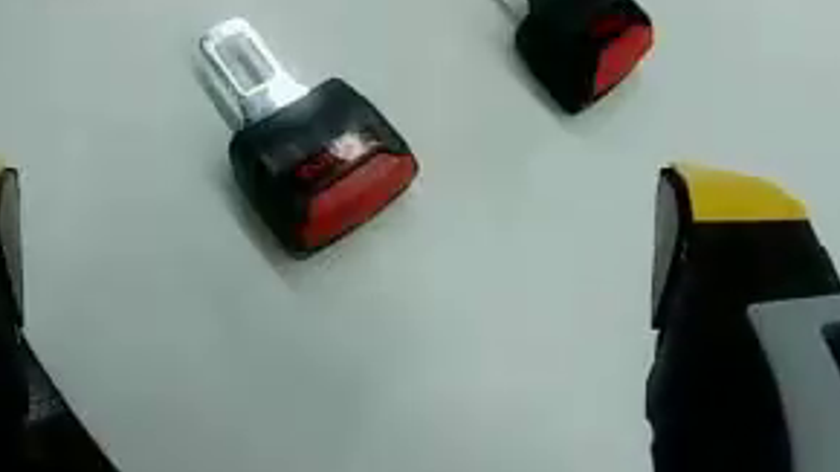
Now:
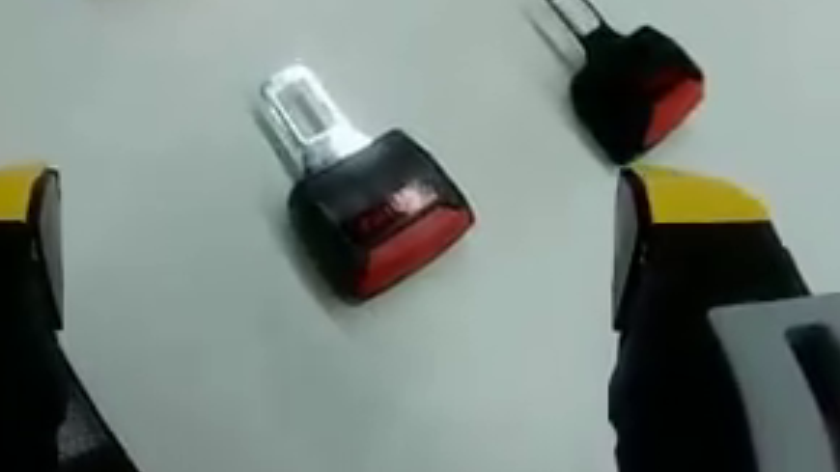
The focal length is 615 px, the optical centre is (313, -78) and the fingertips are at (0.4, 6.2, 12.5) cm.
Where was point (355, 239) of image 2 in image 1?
[295, 187]
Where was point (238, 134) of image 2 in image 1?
[179, 90]
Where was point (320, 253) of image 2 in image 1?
[263, 205]
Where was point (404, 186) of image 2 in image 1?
[343, 133]
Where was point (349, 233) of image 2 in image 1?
[289, 181]
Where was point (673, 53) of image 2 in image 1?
[619, 0]
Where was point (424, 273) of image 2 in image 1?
[371, 224]
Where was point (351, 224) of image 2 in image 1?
[291, 172]
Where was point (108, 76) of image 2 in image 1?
[51, 39]
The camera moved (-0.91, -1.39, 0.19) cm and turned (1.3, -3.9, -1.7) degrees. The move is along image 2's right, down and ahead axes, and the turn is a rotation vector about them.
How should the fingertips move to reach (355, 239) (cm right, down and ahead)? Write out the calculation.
Same point in image 1: (295, 187)
Lens distortion: too large to triangulate
Depth by eye ~ 17.8 cm
Right of the camera ~ 1.3 cm
Down from the camera ~ 10.2 cm
From the fingertips = (right, down, depth) - fingertips = (1.3, 10.2, 17.8) - (0.4, 6.2, 12.5) = (0.9, 4.0, 5.3) cm
Would closing now pinch that exact spot? no
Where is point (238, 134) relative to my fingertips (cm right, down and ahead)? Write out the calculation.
Same point in image 1: (179, 90)
Lens distortion: too large to triangulate
Depth by eye ~ 22.7 cm
Right of the camera ~ -2.9 cm
Down from the camera ~ 8.2 cm
From the fingertips = (right, down, depth) - fingertips = (-2.9, 8.2, 22.7) - (0.4, 6.2, 12.5) = (-3.3, 2.0, 10.2) cm
Would closing now pinch that exact spot? no
